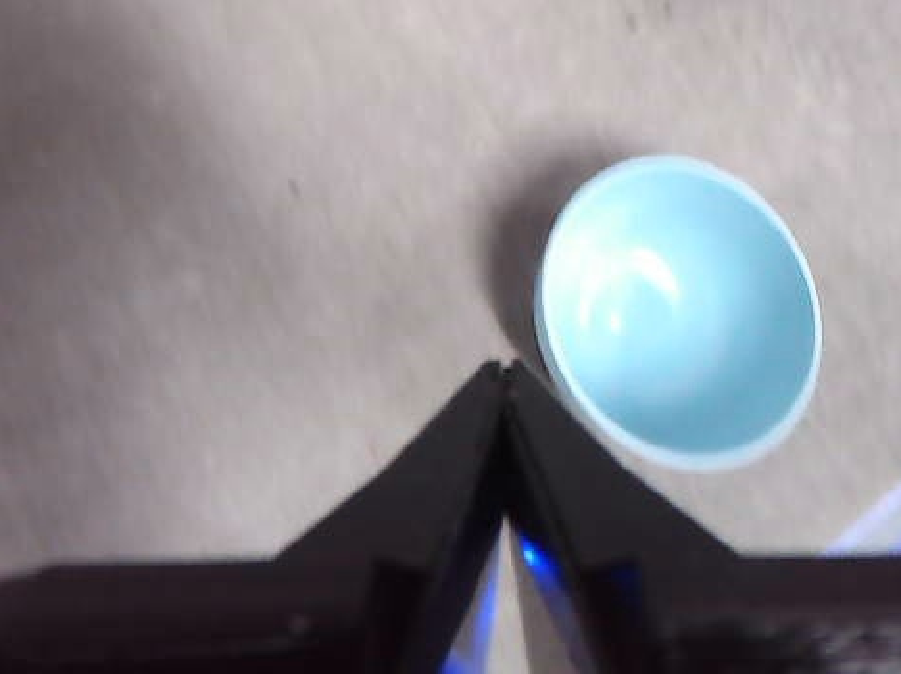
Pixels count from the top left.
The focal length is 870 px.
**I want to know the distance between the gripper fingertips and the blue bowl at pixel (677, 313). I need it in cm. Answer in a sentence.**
That's about 28.0 centimeters.

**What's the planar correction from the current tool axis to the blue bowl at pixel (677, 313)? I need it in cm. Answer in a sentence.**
It's 7.7 centimeters to the right and 10.8 centimeters down.

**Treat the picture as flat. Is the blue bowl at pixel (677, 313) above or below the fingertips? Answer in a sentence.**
In the picture, the blue bowl at pixel (677, 313) is above the fingertips.

